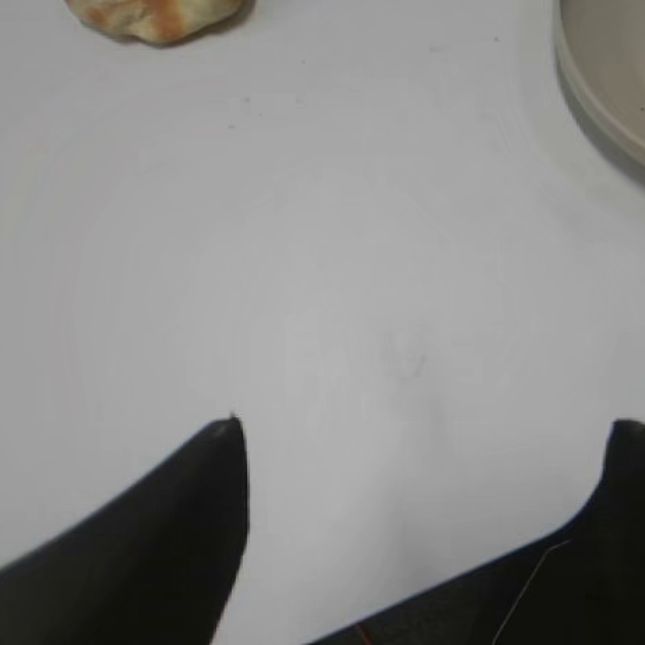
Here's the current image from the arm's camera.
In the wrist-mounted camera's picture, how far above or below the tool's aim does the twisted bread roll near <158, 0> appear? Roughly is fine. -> Just 83mm up.
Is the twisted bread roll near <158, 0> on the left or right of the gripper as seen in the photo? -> Looks like left.
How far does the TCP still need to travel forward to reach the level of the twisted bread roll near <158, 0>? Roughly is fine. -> Still 306mm.
